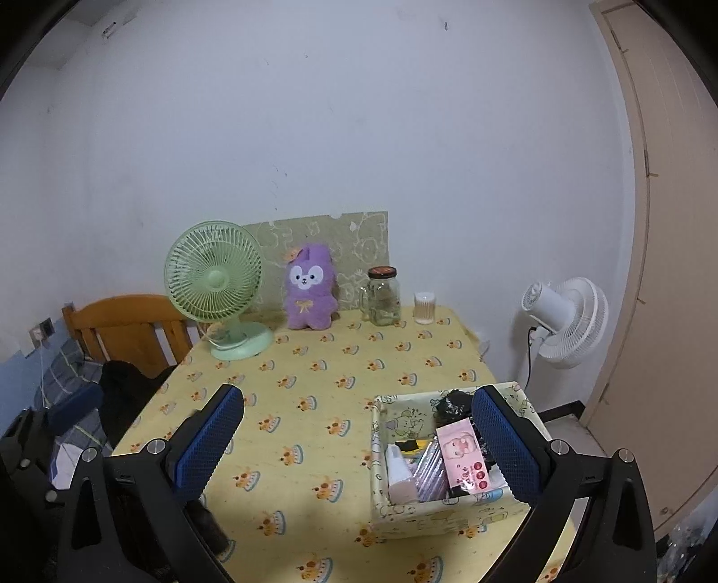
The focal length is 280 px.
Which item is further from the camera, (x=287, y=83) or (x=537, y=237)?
(x=537, y=237)

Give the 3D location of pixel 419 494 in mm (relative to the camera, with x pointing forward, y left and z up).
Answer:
(233, -64, -191)

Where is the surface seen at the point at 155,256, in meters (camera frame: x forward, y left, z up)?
(0.723, 0.662, 0.173)

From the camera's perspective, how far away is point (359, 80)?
55.1 cm

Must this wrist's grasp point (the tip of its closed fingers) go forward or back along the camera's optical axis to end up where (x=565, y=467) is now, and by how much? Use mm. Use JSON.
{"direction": "back", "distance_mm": 75}

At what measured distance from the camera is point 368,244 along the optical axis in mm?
743

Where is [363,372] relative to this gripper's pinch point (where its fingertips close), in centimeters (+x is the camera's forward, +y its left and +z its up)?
(40.4, -1.1, -8.7)

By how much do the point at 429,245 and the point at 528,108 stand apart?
0.58m

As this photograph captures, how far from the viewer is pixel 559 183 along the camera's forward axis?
0.65 metres

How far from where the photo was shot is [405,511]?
0.18m

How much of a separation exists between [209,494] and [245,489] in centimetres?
5.6

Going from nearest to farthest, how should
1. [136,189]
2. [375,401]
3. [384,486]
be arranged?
[384,486] < [375,401] < [136,189]

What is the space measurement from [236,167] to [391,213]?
1.490ft

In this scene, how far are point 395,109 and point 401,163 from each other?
6.24 inches

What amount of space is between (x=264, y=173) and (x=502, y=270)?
753mm

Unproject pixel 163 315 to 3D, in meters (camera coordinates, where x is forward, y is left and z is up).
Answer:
(0.778, 0.663, -0.021)

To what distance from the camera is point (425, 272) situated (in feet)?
2.54

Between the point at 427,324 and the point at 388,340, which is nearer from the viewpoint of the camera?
the point at 388,340

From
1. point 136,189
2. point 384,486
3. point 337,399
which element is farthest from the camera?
point 136,189

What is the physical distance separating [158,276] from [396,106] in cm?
90.0

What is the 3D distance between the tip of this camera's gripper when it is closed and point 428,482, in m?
0.20

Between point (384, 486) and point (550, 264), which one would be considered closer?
point (384, 486)

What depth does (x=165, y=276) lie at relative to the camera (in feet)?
1.46

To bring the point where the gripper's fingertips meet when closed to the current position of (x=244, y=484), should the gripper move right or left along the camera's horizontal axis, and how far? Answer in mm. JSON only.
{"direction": "left", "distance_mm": 154}

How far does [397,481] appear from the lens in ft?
0.78

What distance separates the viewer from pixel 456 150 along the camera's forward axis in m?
0.63

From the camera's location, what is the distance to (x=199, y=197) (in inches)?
26.18
